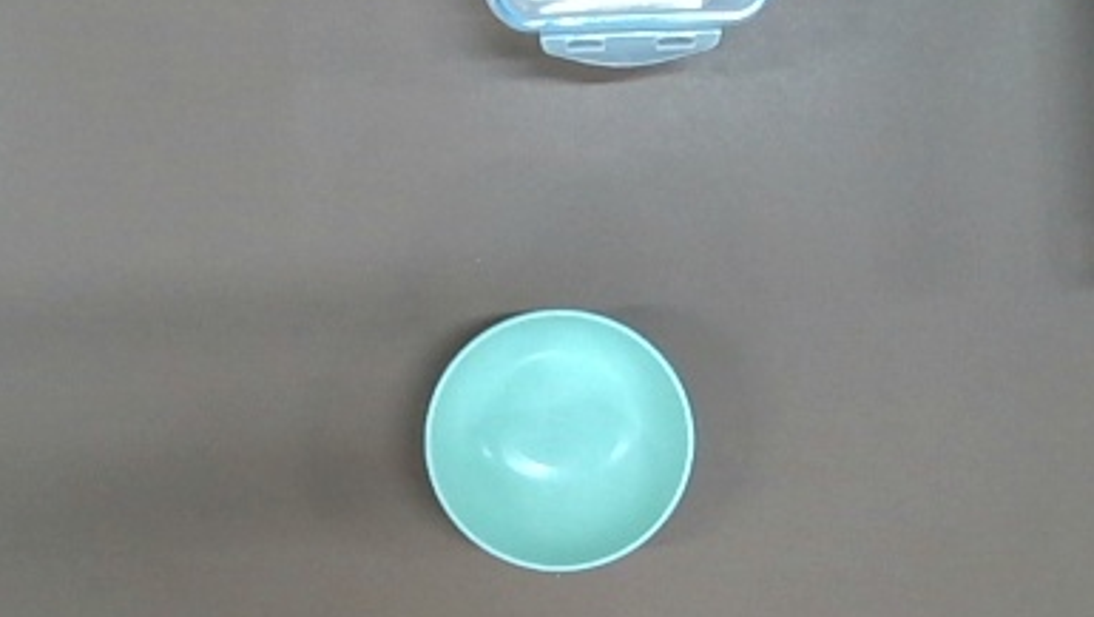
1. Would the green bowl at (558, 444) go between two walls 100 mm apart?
no
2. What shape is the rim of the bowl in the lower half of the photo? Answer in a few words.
A circle
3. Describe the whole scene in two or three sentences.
An empty, round mint-green bowl sits on a plain grey-brown surface, seen from above. At the top edge, part of a clear plastic container with a bluish rim and a clip-like flap is visible. The rest of the surface is mostly bare, with soft shadows.
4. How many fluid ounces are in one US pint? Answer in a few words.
16 fluid ounces
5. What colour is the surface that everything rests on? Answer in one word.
Grey
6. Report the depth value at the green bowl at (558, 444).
598 mm
